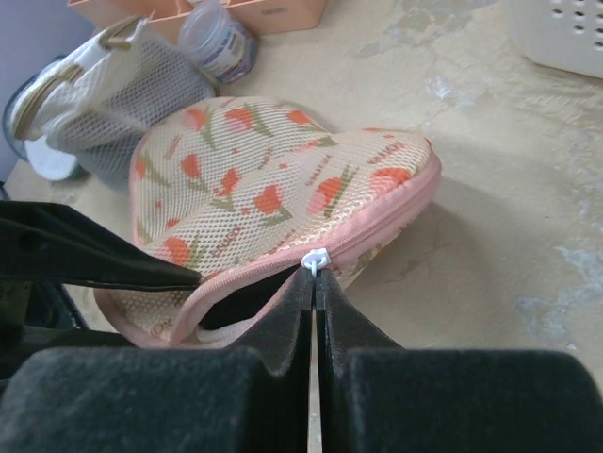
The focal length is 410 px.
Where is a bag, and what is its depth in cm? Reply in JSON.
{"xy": [126, 80], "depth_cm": 32.8}
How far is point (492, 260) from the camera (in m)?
0.242
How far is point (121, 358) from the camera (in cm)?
3.4
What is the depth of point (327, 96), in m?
0.348
